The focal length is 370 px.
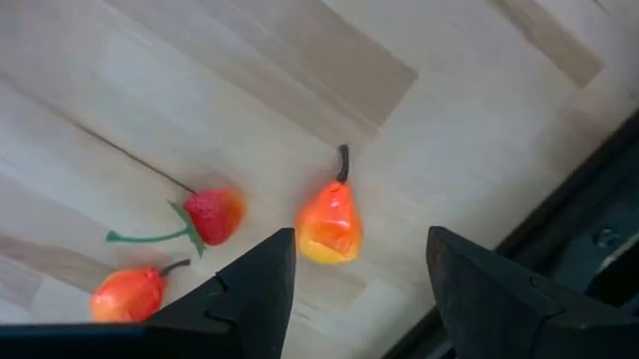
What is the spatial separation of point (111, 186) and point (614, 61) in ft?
0.692

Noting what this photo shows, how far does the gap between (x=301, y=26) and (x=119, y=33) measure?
0.066 metres

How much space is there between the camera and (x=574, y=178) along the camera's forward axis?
0.157m

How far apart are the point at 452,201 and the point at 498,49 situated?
65 mm

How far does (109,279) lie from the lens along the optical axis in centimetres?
17.4

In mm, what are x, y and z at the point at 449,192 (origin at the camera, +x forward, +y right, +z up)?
(163, 57, -6)

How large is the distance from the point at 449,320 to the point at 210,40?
0.401 feet

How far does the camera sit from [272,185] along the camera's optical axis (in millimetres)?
164

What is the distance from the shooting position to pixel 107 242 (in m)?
0.179

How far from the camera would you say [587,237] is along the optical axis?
144mm

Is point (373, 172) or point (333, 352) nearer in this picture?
point (373, 172)

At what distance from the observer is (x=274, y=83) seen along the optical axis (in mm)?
145

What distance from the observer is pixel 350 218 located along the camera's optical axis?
148mm

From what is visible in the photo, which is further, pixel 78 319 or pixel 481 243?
pixel 78 319

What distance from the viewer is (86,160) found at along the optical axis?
0.161 meters

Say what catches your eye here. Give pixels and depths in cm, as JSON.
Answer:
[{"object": "pear", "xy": [329, 223], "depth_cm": 14.5}, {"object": "black rail", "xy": [612, 231], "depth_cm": 14.2}]

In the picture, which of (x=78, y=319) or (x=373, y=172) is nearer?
(x=373, y=172)

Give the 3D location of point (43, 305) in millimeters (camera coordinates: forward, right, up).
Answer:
(197, -143, -66)
